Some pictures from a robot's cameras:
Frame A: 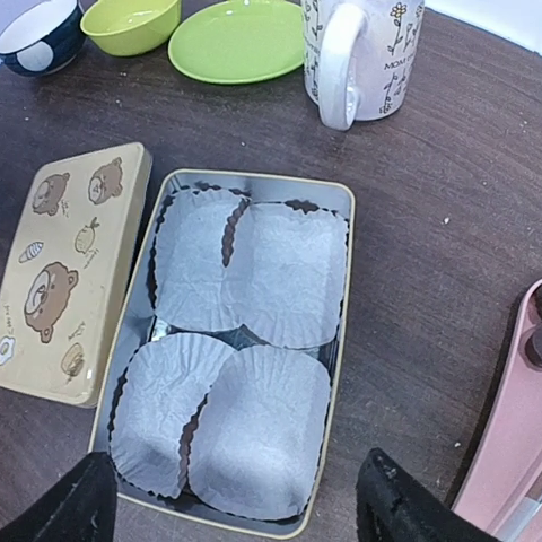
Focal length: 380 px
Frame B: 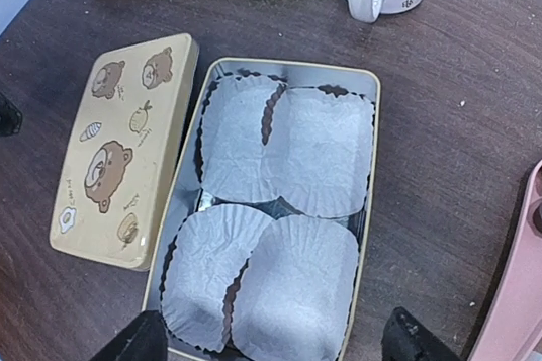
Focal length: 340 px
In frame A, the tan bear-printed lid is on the left.
